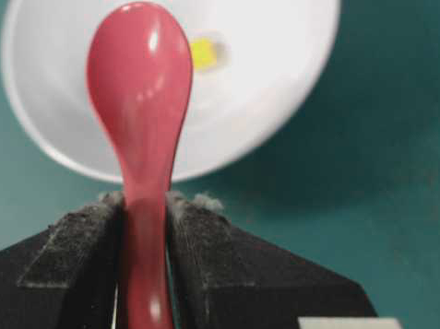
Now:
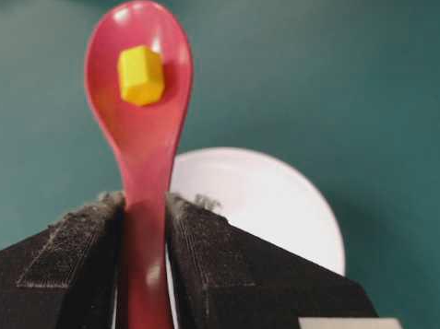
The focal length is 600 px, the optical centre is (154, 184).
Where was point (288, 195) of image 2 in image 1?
out of view
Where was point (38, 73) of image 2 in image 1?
out of view
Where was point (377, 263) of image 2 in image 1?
[375, 21]
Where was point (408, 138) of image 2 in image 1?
out of view
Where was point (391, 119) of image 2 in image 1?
out of view
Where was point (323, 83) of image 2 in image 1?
out of view
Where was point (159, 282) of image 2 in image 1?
moved
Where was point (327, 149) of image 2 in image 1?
out of view
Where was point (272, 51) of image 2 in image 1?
out of view
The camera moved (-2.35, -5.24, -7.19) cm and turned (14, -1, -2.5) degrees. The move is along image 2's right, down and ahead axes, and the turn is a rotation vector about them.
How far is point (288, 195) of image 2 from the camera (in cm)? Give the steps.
Same point in image 1: out of view, so can't triangulate
Depth by eye ≈ 37.5 cm
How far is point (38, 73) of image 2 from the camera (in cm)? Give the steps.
Same point in image 1: out of view, so can't triangulate
Depth by eye ≈ 56.9 cm
